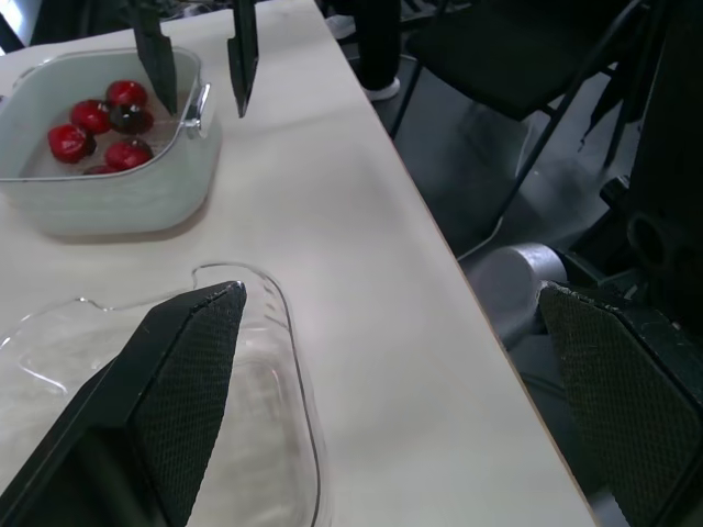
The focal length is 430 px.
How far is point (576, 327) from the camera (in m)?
0.088
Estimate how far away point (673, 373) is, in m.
0.062
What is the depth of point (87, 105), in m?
0.344
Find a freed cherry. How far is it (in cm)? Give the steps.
Position in the image: (89, 114)
Edge pixels: (90, 99), (90, 132)
Apparent size = 132 - 99 = 33 px
True size ~ 2.8 cm
Depth = focal length * true size / apparent size = 430 * 2.8 / 33 = 36.5 cm
